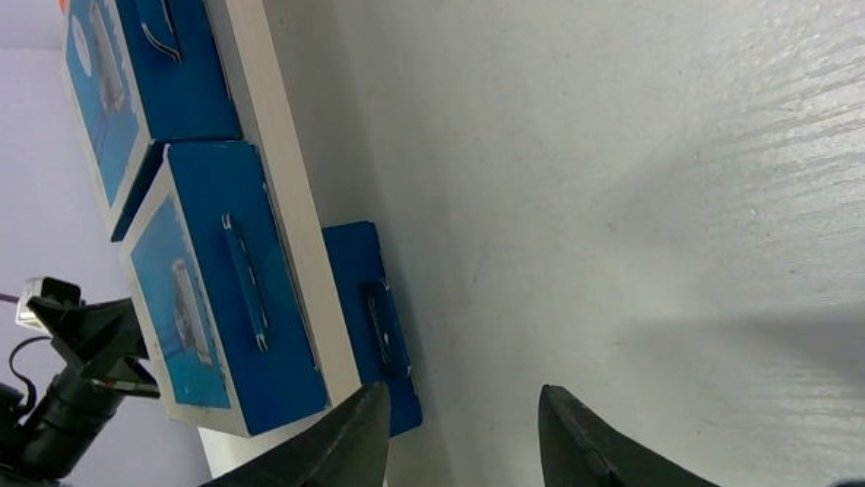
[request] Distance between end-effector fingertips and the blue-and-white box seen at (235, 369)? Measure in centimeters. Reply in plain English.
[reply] That's about 11 centimeters.
